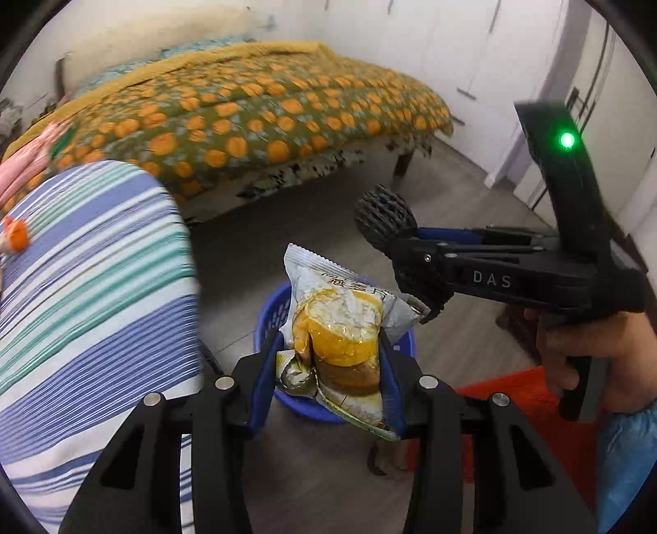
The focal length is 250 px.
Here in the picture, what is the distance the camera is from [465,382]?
616 millimetres

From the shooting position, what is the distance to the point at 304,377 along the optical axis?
0.101 m

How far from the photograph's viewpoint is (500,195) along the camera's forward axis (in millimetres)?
1344

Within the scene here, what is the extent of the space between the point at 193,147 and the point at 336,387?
0.472 meters

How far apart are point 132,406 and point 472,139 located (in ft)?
6.228

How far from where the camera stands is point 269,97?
1.511 feet

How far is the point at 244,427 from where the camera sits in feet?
0.197

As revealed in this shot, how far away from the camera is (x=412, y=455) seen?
1.138ft

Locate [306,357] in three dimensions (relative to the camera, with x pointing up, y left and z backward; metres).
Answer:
(-0.035, 0.009, -0.103)

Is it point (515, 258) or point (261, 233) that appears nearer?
point (515, 258)

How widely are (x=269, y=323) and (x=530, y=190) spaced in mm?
1923

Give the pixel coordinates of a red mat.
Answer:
(529, 394)

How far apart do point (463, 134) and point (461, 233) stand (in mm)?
1689

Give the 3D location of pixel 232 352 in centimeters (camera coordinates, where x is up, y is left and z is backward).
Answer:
(-18.9, 23.4, -56.6)

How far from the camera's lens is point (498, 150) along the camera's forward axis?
120.2 centimetres

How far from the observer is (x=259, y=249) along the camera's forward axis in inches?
29.71

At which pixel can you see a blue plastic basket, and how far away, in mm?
[271,316], 407 mm

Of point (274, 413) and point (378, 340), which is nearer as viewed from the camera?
point (378, 340)

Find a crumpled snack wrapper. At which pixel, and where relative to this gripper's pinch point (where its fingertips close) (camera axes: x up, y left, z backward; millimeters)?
(345, 328), offset (13, -7, 29)

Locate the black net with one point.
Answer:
(384, 217)

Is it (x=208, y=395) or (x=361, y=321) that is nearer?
(x=208, y=395)
